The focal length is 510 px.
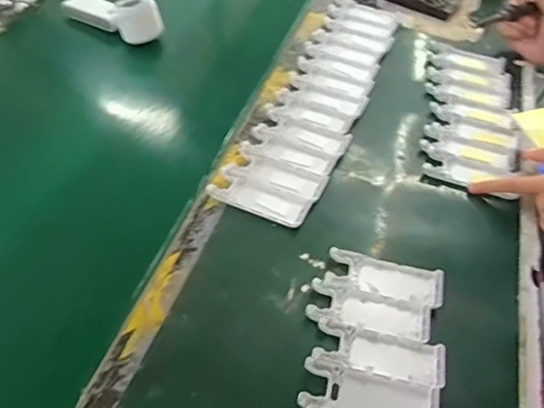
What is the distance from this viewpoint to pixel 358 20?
0.80m

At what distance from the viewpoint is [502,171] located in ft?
1.91

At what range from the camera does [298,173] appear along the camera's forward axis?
0.56m

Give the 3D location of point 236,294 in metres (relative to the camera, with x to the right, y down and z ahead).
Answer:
(-0.033, 0.082, 0.460)

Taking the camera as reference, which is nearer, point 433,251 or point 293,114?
point 433,251

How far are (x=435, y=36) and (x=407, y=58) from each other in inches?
4.09

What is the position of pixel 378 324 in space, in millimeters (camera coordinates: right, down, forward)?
(95, 107, 448)

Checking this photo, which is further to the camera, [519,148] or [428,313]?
[519,148]

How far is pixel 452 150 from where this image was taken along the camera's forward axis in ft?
1.97

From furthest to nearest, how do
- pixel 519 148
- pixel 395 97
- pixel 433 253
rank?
pixel 395 97 > pixel 519 148 > pixel 433 253

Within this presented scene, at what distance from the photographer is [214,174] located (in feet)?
1.84

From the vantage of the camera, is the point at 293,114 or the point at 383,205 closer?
the point at 383,205

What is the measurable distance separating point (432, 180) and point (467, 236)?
8.7cm

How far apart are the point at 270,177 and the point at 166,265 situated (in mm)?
151

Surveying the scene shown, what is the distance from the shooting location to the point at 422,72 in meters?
0.70

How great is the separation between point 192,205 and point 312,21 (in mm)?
428

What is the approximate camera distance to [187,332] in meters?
0.43

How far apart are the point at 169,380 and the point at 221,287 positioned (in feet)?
0.31

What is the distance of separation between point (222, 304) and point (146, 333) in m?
0.07

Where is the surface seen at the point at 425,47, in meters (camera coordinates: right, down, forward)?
(0.226, -0.230, 0.744)

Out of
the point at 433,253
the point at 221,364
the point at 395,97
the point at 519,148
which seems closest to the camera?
the point at 221,364

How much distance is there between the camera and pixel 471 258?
1.624 ft

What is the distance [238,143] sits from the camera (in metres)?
0.59
